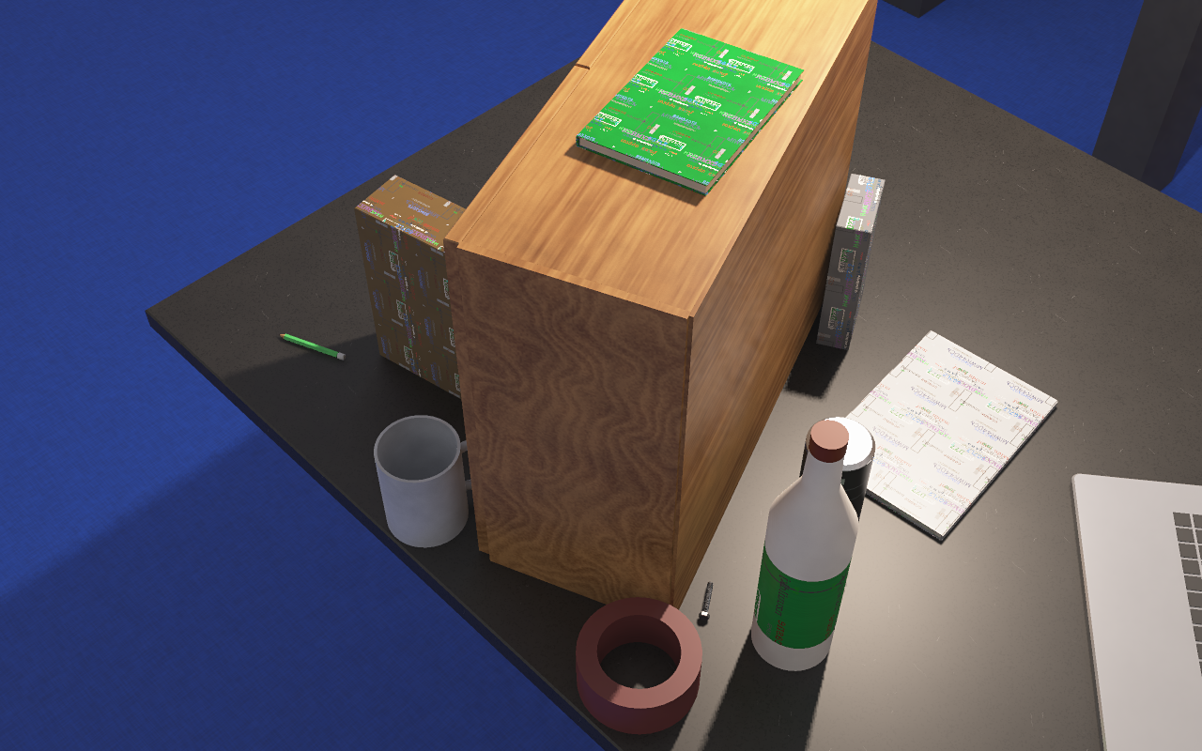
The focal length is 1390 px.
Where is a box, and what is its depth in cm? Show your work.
Pixel: (850, 260)
Edge pixels: (832, 346), (866, 176)
Apparent size = √((866 − 832)² + (346 − 176)²) = 173 px
Physical size ≈ 19.5 cm
Distance from the camera = focal length × physical size ÷ apparent size = 1390 × 19.5 ÷ 173 = 156.7 cm
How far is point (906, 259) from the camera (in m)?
1.657
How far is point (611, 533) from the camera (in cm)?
124.6
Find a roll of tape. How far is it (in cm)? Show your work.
Pixel: (644, 628)
Edge pixels: (639, 597), (639, 733)
Apparent size = 733 − 597 = 136 px
Physical size ≈ 12.3 cm
Distance from the camera = focal length × physical size ÷ apparent size = 1390 × 12.3 ÷ 136 = 125.7 cm
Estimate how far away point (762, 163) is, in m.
1.122
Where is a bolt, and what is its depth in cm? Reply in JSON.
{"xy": [706, 603], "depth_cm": 133.0}
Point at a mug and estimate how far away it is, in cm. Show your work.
Pixel: (424, 500)
Edge pixels: (416, 416), (432, 546)
Apparent size = √((432 − 416)² + (546 − 416)²) = 131 px
Physical size ≈ 13.1 cm
Distance from the camera = focal length × physical size ÷ apparent size = 1390 × 13.1 ÷ 131 = 139.0 cm
